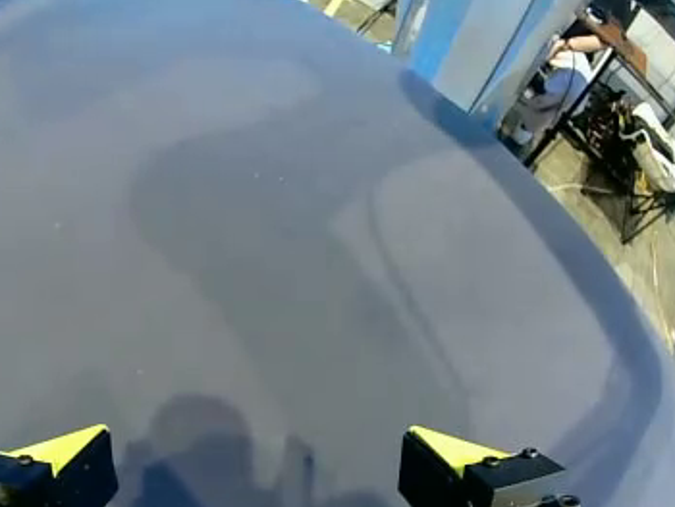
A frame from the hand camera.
| estimated depth of pixel (340, 216) | 0.35 m. |
| measured depth of pixel (108, 295) | 0.27 m. |
| point-to-point distance pixel (74, 116)–pixel (340, 216) | 0.29 m. |
| pixel (564, 184) distance from lens | 1.79 m. |
| estimated 3D distance, pixel (108, 295) to pixel (564, 184) | 2.05 m. |
| pixel (6, 432)–pixel (54, 145) distance | 0.27 m. |
| pixel (74, 116) depth | 0.34 m. |
| distant one of pixel (421, 27), pixel (54, 145) | Pixel (421, 27). |
